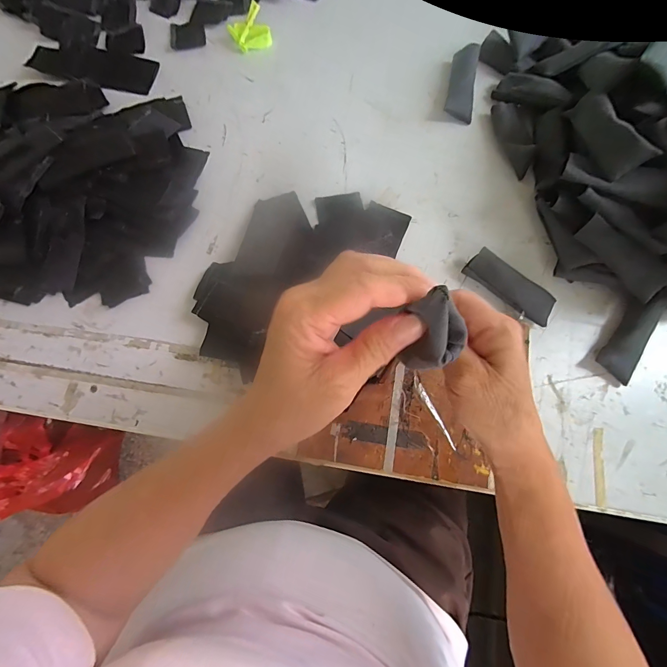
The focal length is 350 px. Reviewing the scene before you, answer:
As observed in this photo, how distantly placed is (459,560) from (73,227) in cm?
59.1

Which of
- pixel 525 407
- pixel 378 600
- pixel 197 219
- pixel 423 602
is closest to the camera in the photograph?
pixel 525 407

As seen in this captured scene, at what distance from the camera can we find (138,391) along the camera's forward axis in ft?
1.25

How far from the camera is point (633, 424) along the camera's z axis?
14.44 inches

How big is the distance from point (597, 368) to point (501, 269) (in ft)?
0.49

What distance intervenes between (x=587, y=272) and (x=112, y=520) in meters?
0.50

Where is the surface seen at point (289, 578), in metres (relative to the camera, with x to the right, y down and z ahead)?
(-0.037, 0.208, 0.296)

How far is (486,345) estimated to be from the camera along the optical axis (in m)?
0.21

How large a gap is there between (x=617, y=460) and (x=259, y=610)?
1.217ft

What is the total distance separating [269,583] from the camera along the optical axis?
0.952 ft

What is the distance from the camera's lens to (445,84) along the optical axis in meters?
0.48

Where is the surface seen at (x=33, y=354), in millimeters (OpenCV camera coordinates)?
(-339, 24, 394)

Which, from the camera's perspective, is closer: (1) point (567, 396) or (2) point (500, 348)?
(2) point (500, 348)

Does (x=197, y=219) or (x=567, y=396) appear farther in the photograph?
(x=197, y=219)

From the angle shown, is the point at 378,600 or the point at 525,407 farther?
the point at 378,600

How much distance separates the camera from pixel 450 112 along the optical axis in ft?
1.50

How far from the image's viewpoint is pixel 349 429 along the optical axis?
35.8 centimetres

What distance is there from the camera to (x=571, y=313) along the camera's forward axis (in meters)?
0.40

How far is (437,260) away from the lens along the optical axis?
418 mm

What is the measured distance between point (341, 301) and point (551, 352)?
333mm

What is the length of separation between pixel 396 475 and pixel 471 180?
1.209 feet

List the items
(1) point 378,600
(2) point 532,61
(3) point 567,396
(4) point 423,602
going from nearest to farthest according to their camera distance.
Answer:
(1) point 378,600
(4) point 423,602
(3) point 567,396
(2) point 532,61

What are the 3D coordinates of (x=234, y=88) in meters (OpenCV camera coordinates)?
(-0.138, -0.341, 0.485)
